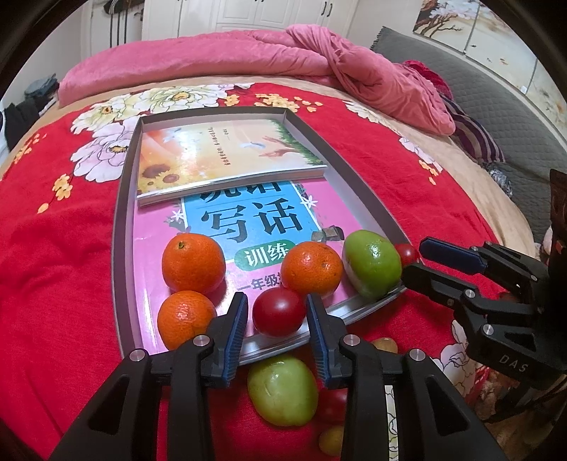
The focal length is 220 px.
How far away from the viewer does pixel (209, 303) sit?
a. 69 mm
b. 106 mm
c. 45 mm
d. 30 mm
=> b
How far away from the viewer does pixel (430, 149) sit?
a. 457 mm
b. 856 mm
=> a
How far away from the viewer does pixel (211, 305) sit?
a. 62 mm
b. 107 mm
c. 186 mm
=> b
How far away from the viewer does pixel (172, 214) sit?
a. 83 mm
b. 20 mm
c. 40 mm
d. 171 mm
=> d
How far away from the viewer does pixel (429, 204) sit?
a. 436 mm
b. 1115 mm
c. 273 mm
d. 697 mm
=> c
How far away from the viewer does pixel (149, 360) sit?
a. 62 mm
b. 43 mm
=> a
